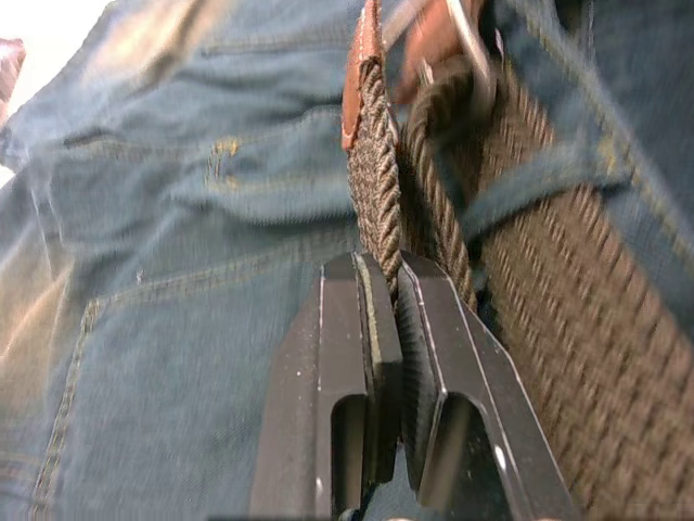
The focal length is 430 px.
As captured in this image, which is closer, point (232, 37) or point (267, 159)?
point (267, 159)

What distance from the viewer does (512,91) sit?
117 mm

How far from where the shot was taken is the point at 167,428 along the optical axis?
16.3 centimetres

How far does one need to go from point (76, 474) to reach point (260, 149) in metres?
0.160

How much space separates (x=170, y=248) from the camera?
0.206 m

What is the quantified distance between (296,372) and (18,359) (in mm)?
239

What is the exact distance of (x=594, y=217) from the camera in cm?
9.1

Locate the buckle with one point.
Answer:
[462,49]

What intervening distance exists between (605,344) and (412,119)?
67 mm

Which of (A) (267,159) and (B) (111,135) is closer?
(A) (267,159)

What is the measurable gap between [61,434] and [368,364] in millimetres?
192

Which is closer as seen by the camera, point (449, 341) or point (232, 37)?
point (449, 341)

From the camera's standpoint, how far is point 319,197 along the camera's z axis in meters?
0.169

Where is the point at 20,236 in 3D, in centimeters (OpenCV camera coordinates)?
(-21.3, -1.5, 27.7)

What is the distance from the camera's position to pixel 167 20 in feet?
1.131

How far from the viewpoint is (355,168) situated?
10.9cm

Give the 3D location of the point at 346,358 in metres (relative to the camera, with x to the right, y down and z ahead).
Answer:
(0.000, 0.014, 0.061)

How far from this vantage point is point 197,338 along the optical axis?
17.6 centimetres

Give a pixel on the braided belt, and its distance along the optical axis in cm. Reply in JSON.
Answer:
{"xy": [380, 205], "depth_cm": 8.9}
